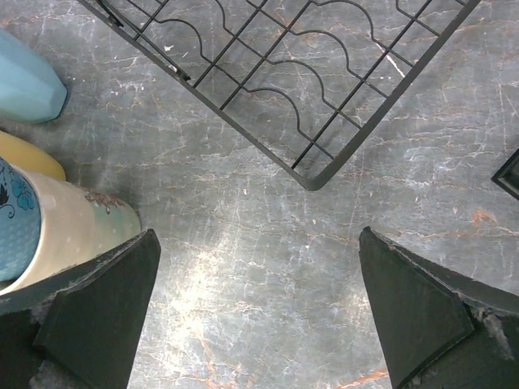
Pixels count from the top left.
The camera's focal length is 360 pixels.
Question: Is the separation between the rack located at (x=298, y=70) and the tool tip below 5 in?
(A) No
(B) Yes
Answer: (A) No

Question: Is the separation between the beige cup located at (x=91, y=221) and the tool tip below 5 in?
(A) No
(B) Yes
Answer: (A) No

